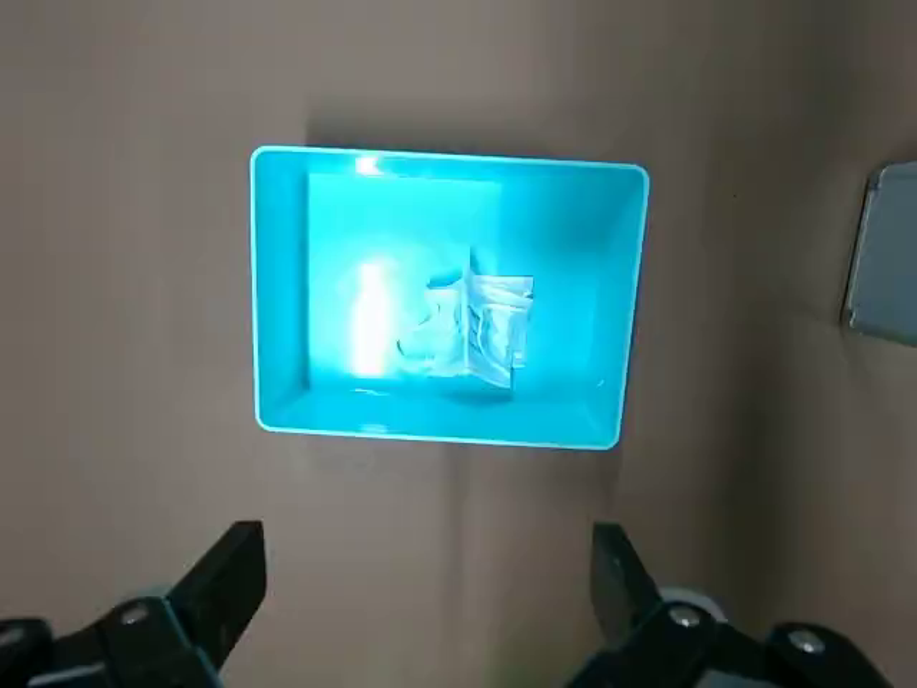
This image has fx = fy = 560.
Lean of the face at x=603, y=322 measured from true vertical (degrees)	5°
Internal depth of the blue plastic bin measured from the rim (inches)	4 inches
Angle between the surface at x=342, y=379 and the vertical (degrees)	89°
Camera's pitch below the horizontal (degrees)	79°
